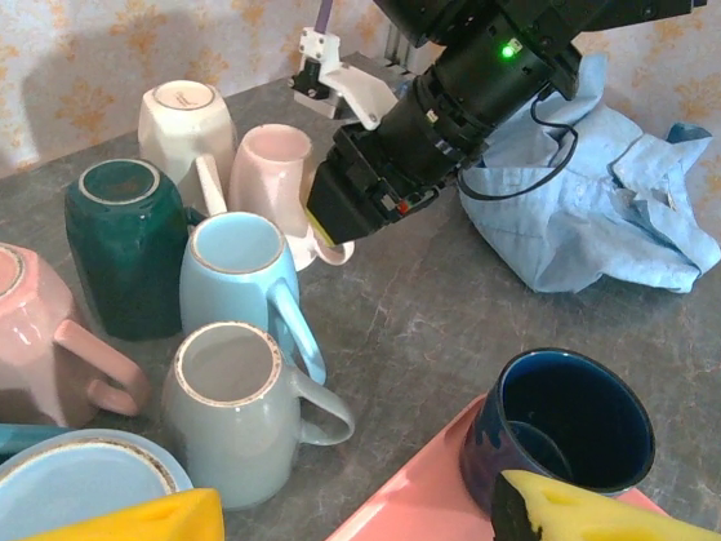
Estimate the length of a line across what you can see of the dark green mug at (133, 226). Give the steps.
Real size ≈ 12.7 cm
Endpoints: (133, 159), (133, 340)
Apparent size = 340 - 159 = 181 px
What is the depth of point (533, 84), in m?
0.268
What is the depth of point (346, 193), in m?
0.344
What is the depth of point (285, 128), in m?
0.393
